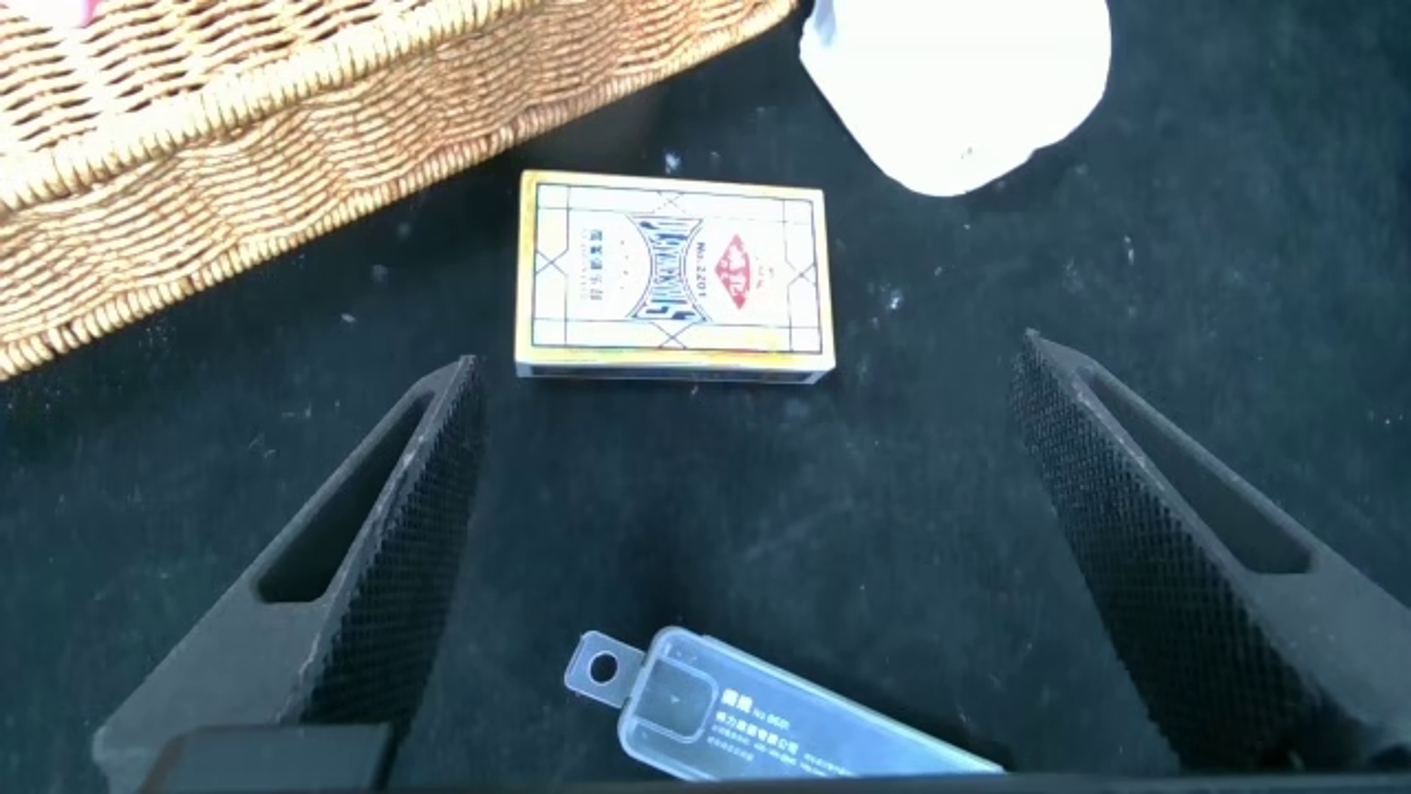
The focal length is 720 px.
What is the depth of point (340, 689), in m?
0.067
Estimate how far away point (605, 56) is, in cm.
22.4
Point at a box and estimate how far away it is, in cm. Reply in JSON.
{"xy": [673, 265], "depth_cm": 21.7}
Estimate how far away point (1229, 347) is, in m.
0.261
